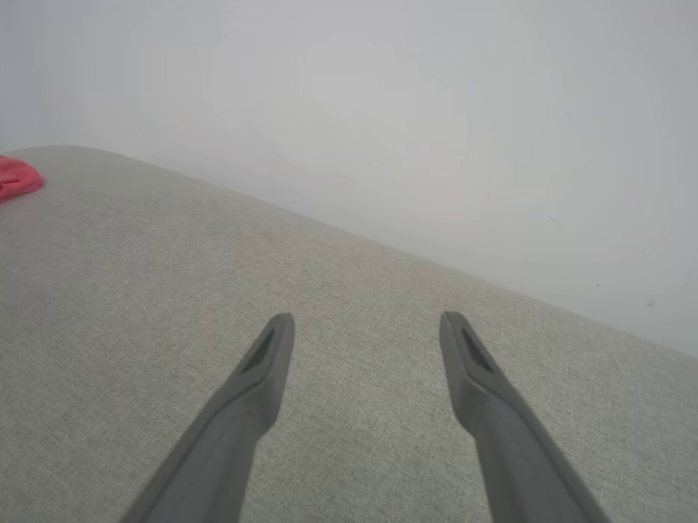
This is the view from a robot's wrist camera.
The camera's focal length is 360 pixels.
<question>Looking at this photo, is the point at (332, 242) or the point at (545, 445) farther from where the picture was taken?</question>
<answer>The point at (332, 242)</answer>
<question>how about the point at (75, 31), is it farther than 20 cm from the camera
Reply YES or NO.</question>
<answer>YES</answer>
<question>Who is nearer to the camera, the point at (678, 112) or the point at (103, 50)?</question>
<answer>The point at (678, 112)</answer>
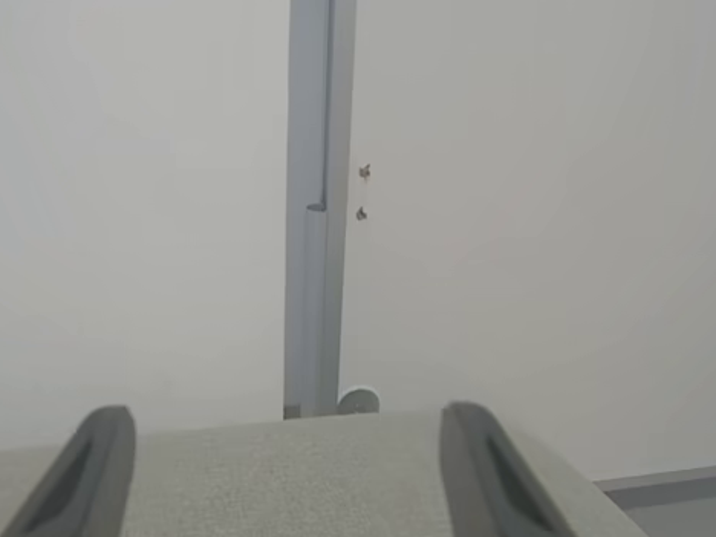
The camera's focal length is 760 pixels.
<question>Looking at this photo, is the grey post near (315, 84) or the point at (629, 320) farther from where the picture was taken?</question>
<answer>The point at (629, 320)</answer>
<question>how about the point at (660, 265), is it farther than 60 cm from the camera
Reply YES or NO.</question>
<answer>YES</answer>
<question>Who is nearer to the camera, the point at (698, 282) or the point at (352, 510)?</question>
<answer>The point at (352, 510)</answer>
